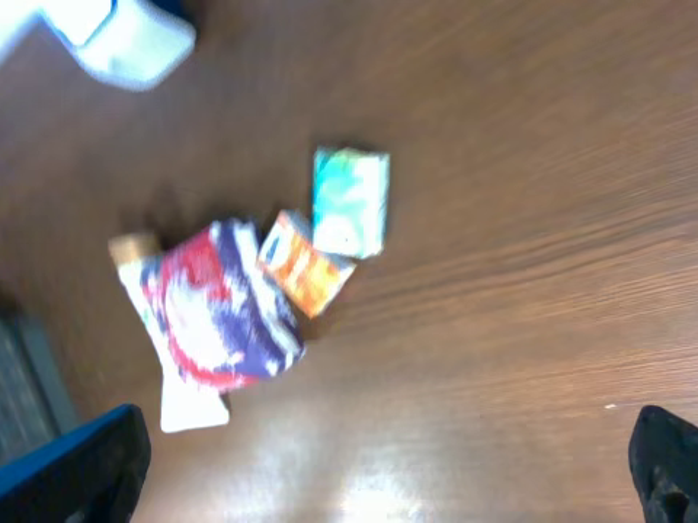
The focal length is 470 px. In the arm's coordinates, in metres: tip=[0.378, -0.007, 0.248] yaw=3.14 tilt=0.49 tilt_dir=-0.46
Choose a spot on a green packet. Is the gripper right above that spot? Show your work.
Green packet: pixel (352, 172)
Spot straight below the gripper: (548, 239)
Error right in the image ~ -0.134 m
Error up in the image ~ 0.044 m
Image right, in the arm's axes = (cos(yaw), sin(yaw)) = (cos(3.14), sin(3.14)) = (-1.000, 0.002)
Image up, in the arm's axes = (-sin(yaw), cos(yaw)) = (-0.002, -1.000)
Move = error right * image right + error up * image up = -0.134 * (-1.000, 0.002) + 0.044 * (-0.002, -1.000) = (0.134, -0.044) m
Target = tip + move = (0.378, -0.007) + (0.134, -0.044) = (0.512, -0.051) m
Distance to move = sqrt(0.134**2 + (-0.044)**2) = 0.141 m
Lined up (within 0.02 m)? 0.141 >= 0.02, so no
